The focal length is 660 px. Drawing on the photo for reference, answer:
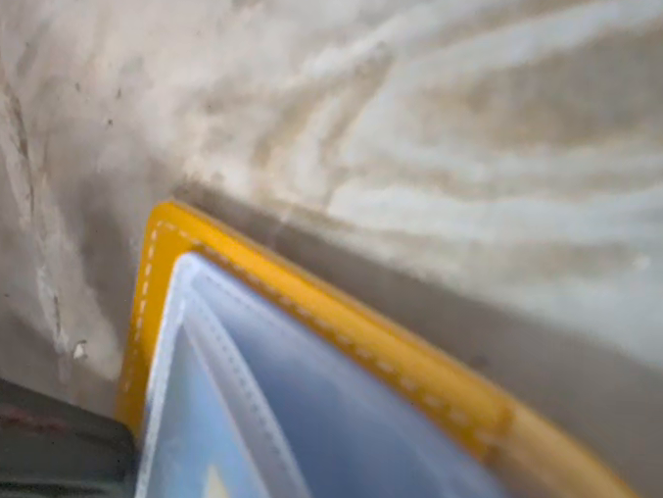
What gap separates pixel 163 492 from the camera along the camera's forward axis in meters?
0.09

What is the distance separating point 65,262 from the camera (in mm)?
120

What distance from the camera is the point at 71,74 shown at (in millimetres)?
116

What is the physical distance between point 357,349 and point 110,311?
0.170 feet

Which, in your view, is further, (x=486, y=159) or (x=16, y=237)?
(x=16, y=237)

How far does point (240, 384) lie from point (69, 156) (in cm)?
5.9

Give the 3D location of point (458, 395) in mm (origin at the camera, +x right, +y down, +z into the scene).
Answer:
(12, 14, 75)

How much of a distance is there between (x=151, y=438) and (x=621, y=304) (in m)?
0.06

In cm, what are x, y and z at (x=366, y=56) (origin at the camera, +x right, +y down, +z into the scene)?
(0.3, -2.1, 8.5)

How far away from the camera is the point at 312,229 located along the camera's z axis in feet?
0.29

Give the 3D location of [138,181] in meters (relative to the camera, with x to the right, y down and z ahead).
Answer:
(-0.031, -0.011, 0.107)

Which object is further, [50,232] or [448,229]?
[50,232]

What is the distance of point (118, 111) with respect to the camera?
10.9 centimetres

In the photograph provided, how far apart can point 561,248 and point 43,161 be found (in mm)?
90

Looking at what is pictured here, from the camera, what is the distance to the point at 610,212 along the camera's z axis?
73 mm

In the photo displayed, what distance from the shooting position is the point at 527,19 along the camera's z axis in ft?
0.25

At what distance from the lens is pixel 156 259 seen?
10.1 cm

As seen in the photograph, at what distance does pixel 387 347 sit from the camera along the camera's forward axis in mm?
80

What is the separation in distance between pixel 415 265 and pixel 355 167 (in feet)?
0.04
